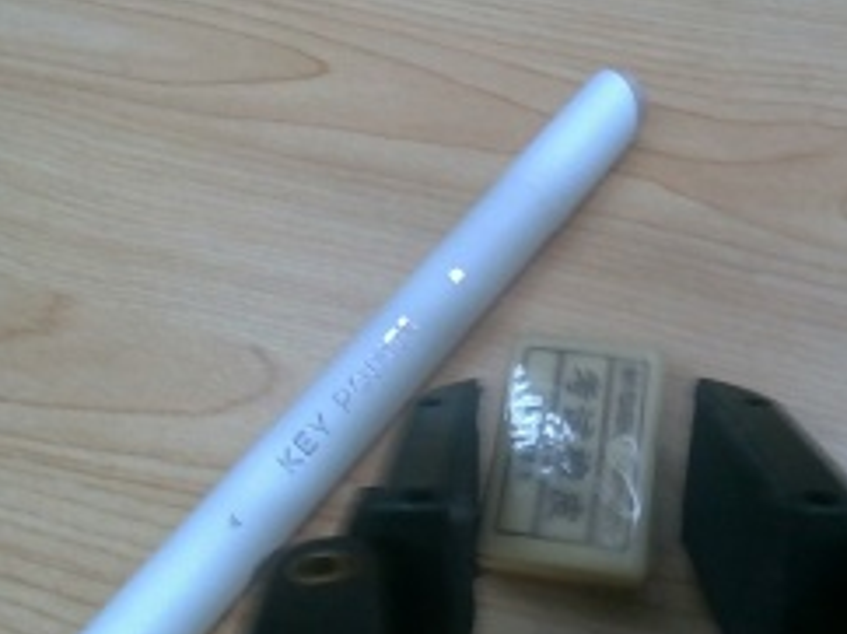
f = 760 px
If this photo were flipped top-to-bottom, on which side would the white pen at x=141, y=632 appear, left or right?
left

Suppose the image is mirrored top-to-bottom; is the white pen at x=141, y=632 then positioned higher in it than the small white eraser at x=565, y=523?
yes

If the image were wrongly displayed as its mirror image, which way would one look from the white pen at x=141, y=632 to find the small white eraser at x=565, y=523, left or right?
left

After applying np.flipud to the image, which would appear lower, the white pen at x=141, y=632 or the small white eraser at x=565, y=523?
the small white eraser

